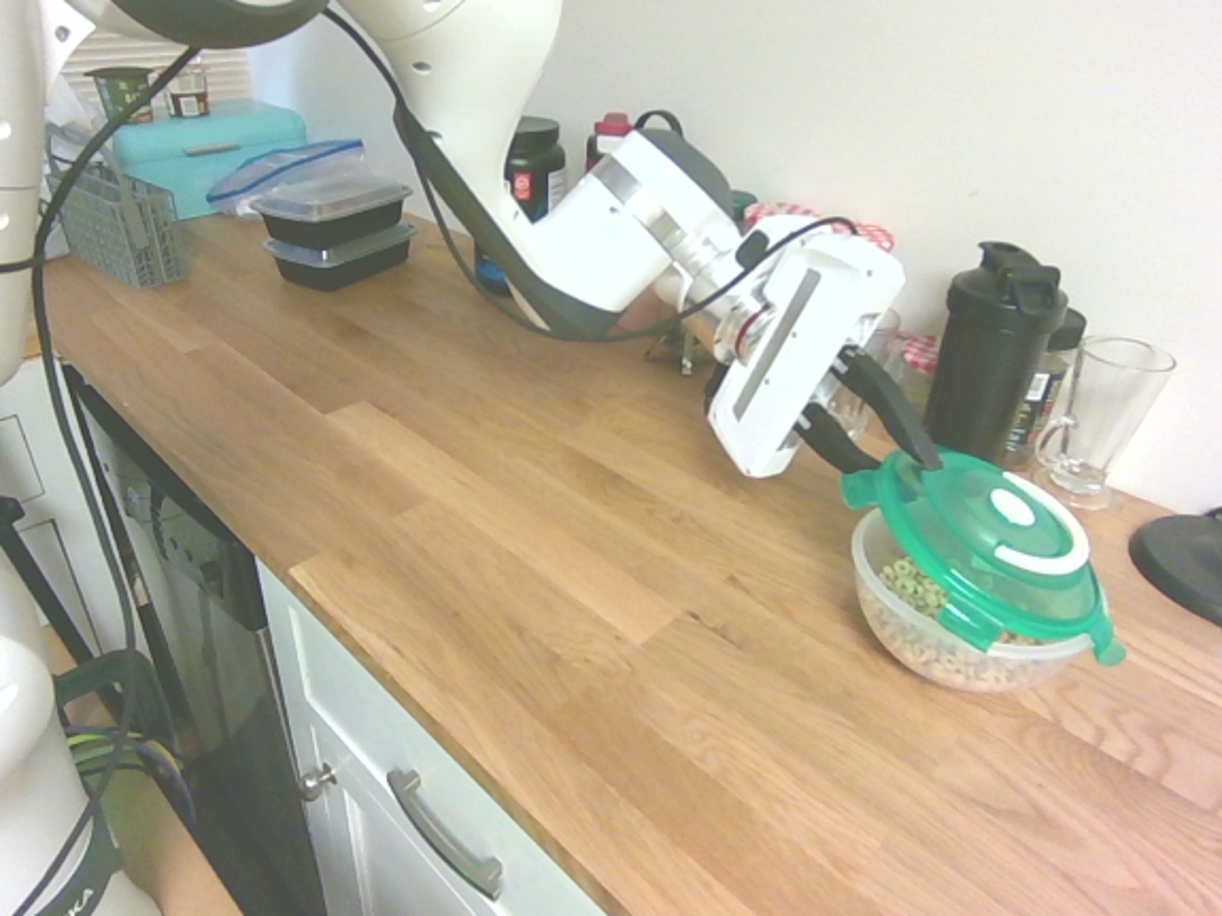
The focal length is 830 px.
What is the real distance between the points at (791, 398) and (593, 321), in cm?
15.8
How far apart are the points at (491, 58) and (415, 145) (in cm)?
7.4
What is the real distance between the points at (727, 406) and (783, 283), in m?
0.116
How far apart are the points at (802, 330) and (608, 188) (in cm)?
17.4
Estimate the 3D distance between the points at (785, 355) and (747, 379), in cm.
4.6
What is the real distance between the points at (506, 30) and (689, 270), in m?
0.267
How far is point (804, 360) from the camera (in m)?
0.601
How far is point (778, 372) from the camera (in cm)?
62.2
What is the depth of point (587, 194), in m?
0.613
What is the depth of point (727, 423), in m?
0.674
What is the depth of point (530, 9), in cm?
44.3
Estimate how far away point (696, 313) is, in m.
0.653
